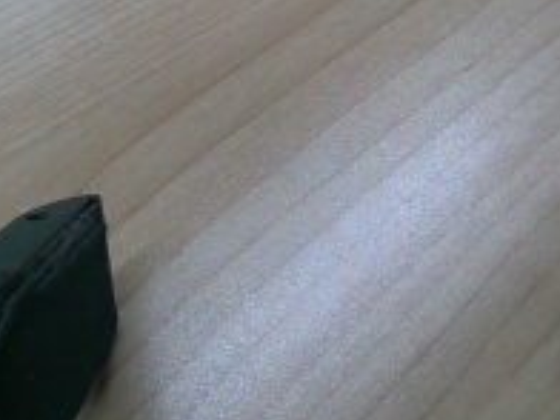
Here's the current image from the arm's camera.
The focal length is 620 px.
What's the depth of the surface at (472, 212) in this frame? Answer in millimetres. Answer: 112 mm
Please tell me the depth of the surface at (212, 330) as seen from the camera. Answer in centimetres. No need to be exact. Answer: 10 cm
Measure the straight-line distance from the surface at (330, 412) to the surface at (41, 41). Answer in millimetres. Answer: 95 mm
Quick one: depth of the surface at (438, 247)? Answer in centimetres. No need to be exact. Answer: 11 cm
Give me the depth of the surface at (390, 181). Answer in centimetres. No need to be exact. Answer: 12 cm
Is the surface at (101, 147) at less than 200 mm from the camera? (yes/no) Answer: Yes
